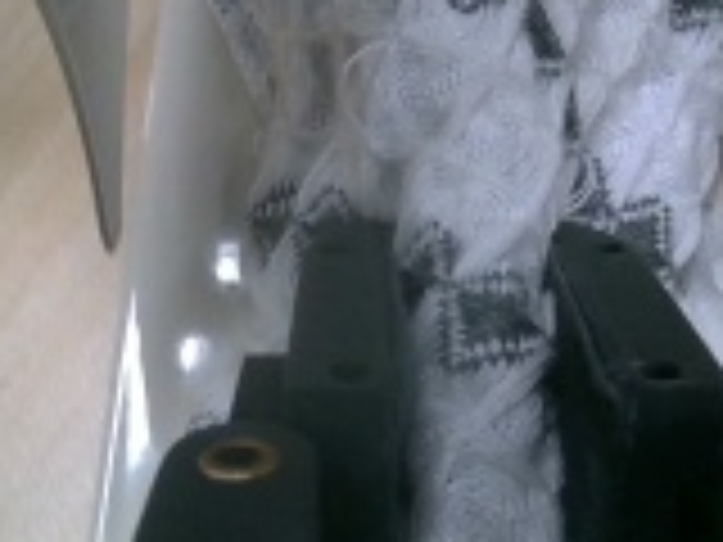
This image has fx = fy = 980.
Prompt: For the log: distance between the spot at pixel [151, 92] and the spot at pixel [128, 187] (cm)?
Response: Around 1.3 cm.

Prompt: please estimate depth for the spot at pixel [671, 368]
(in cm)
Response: Around 7.4 cm.

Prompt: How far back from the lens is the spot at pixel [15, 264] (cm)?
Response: Around 12.6 cm.

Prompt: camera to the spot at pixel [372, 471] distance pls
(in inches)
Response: Around 2.8 in.

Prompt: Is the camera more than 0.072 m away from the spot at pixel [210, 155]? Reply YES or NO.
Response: YES.

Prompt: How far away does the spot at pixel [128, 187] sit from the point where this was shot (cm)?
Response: Around 12.7 cm.

